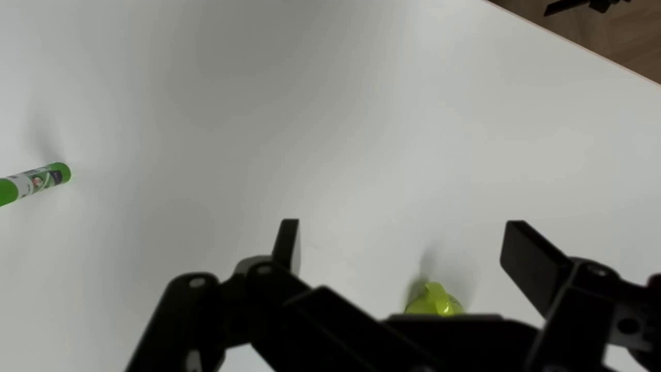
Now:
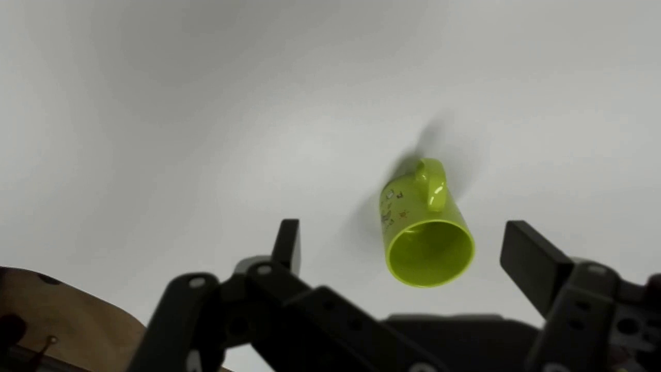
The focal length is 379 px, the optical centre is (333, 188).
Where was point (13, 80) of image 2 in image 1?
[104, 298]
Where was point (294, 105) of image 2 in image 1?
[316, 265]
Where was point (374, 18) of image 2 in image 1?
[360, 192]
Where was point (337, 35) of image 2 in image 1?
[337, 209]
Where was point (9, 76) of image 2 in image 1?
[101, 296]
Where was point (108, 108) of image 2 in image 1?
hidden
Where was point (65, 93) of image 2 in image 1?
[143, 298]
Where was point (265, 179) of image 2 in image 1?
hidden
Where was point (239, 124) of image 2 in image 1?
hidden
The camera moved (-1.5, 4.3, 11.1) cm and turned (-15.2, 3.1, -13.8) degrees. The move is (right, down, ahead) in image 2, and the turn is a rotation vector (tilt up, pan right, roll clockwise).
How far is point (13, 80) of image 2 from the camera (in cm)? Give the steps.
In image 1: (104, 298)
Lens distortion: small
Corrected for the turn = (104, 298) rotated by (15.2, -3.1, 13.8) degrees = (73, 137)
Disparity in x = 73 − 13 = 60 px
Pixels from centre = 73 − 333 = -260 px
Depth = (focal length × move right − pixels from centre × move ahead) ÷ disparity = (379 × (-1.5) − (-260) × 11.1) ÷ 60 = (-568.5 − (-2886)) ÷ 60 = 2317.5 ÷ 60 = 38.6 cm
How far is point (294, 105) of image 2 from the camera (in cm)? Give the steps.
In image 1: (316, 265)
Lens distortion: small
Corrected for the turn = (316, 265) rotated by (15.2, -3.1, 13.8) degrees = (290, 156)
Disparity in y = 156 − 105 = 51 px
Pixels from centre = 156 − 188 = -32 px
Depth = (focal length × move down − pixels from centre × move ahead) ÷ disparity = (379 × 4.3 − (-32) × 11.1) ÷ 51 = (1629.7 − (-355.2)) ÷ 51 = 1984.9 ÷ 51 = 38.9 cm
